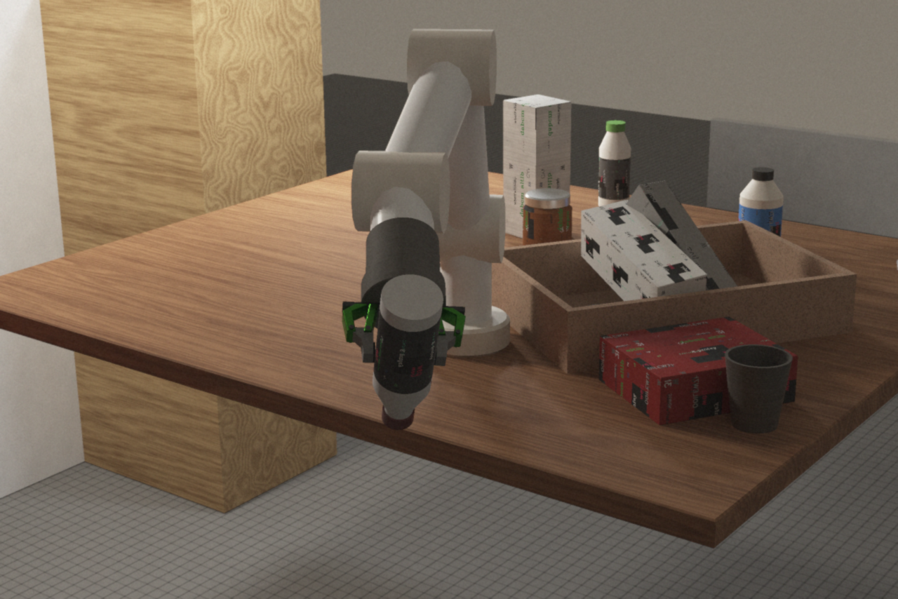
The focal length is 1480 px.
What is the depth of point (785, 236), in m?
2.205
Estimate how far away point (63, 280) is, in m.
2.038
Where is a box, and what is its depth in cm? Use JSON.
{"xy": [534, 151], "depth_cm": 214.7}
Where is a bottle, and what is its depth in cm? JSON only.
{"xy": [614, 165], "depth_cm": 234.2}
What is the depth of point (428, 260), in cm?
136.4
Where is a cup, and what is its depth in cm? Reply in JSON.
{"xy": [756, 386], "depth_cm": 150.0}
